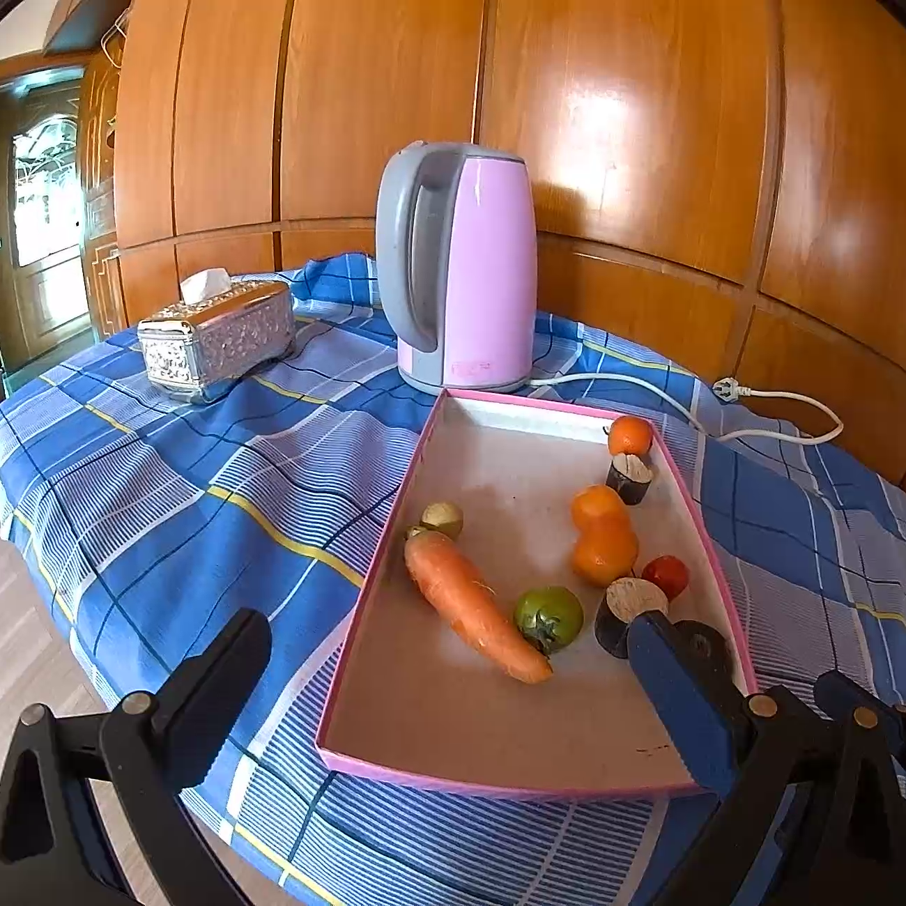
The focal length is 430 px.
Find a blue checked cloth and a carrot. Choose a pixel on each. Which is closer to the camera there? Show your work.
Blue checked cloth: at (152, 517), depth ≈ 25.3 cm
Carrot: at (446, 577), depth ≈ 19.9 cm
Comparison: 19.9 < 25.3
Closer: carrot
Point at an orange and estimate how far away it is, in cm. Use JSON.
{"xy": [632, 435], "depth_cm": 31.7}
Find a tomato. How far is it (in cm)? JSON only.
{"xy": [667, 571], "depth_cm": 21.3}
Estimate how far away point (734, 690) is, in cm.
6.6
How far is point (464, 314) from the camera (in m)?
0.356
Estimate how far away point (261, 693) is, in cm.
16.9
